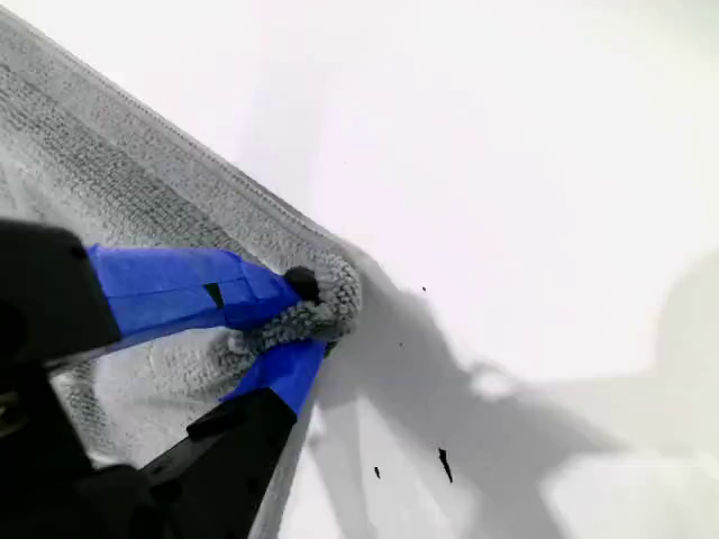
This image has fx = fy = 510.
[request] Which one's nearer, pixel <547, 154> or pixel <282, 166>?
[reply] Pixel <547, 154>
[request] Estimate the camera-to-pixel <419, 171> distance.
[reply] 12.8 cm
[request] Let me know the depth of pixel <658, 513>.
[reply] 11.8 cm
